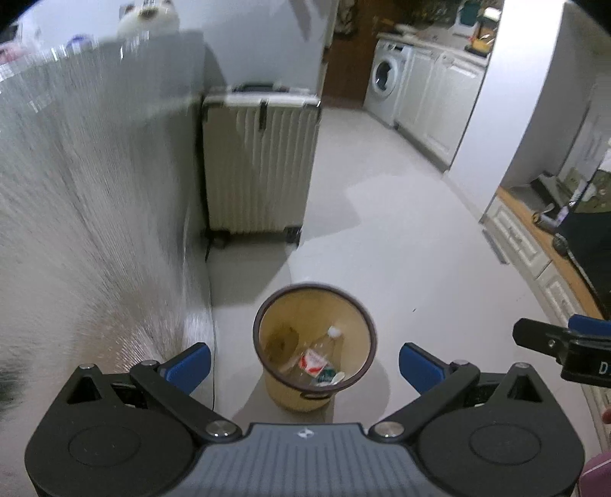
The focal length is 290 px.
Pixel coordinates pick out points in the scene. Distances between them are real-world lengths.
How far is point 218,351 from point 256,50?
95.5 cm

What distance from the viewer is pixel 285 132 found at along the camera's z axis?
0.742 metres

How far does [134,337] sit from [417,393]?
2.526 feet

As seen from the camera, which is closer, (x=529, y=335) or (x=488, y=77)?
(x=529, y=335)

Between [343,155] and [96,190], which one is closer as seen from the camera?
[96,190]

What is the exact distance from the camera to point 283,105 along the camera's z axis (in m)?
0.678

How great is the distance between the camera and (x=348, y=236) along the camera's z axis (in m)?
1.161

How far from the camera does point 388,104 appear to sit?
7.140 feet

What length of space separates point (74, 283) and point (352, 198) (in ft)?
4.429

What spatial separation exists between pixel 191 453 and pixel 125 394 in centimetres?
5.0

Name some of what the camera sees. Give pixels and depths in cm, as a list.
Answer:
- bin [267,367]: 49.0 cm
- bottle [325,353]: 66.4 cm

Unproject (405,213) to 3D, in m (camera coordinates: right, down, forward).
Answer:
(0.507, -0.330, 1.343)

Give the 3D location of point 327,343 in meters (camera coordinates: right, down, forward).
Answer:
(0.055, 0.154, 0.674)

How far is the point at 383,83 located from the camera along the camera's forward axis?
2.139m

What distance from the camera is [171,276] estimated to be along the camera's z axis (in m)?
0.391

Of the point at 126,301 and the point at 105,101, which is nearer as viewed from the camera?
the point at 105,101

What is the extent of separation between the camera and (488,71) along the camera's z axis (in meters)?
1.053

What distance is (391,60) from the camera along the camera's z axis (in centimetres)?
191.7
